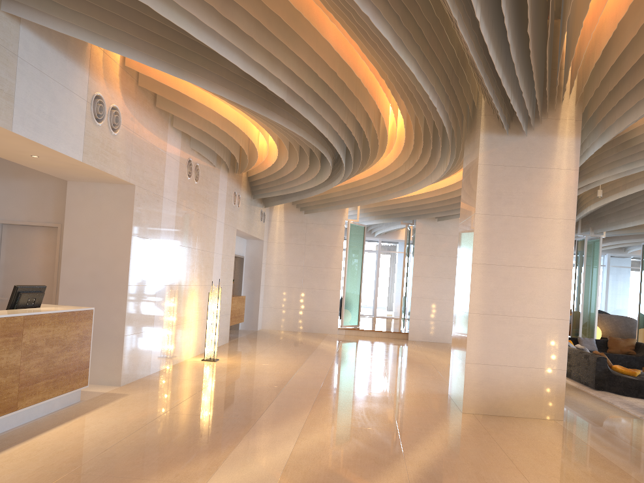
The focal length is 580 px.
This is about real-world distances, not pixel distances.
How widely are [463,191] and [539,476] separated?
4489mm

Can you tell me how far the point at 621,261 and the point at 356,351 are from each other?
52.3 feet

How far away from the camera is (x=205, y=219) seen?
10828 millimetres

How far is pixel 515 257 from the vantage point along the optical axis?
23.4 feet

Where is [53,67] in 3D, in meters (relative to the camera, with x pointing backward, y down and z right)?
(-5.64, -1.63, -2.51)

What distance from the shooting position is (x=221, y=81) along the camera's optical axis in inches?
256

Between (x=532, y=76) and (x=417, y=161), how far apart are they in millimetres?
4286

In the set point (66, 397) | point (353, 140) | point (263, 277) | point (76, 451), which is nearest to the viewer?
point (76, 451)

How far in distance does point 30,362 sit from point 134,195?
279 centimetres

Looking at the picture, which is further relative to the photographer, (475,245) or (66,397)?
(475,245)

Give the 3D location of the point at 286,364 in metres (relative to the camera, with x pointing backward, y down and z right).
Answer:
(-10.29, 2.20, -0.64)

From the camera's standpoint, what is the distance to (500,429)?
6.32 metres

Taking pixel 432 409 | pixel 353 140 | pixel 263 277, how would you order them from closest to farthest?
1. pixel 432 409
2. pixel 353 140
3. pixel 263 277

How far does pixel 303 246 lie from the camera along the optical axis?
56.8 ft

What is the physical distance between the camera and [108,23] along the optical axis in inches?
210

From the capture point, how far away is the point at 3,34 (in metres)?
4.90

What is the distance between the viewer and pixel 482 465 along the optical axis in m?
4.92

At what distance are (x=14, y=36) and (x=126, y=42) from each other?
93cm

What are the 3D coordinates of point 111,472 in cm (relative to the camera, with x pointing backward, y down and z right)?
(-425, 171, -155)

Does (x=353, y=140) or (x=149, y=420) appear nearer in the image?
(x=149, y=420)

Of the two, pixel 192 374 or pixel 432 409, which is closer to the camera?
pixel 432 409

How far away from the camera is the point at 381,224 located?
67.4 ft

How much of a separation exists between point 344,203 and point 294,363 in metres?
5.77
